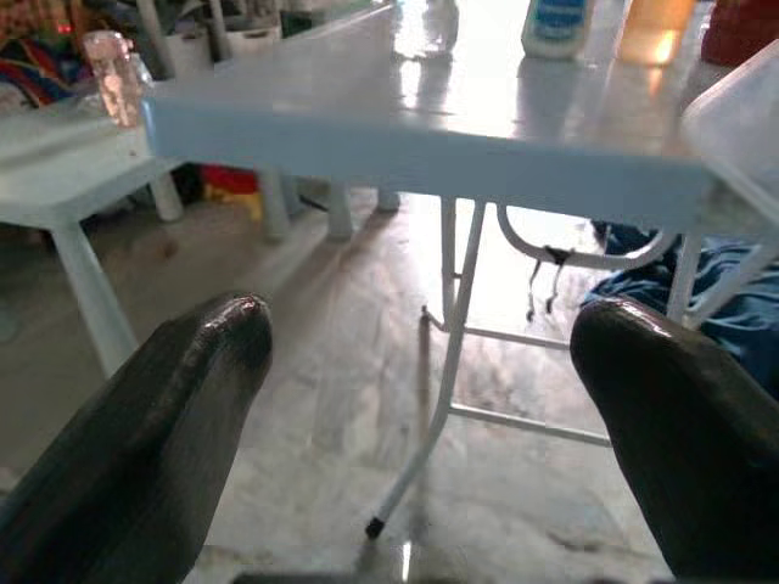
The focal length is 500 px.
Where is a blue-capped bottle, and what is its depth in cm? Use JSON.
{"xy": [555, 29], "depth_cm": 43.5}
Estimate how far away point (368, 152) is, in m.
0.314
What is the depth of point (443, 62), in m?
0.434
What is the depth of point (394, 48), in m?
0.461
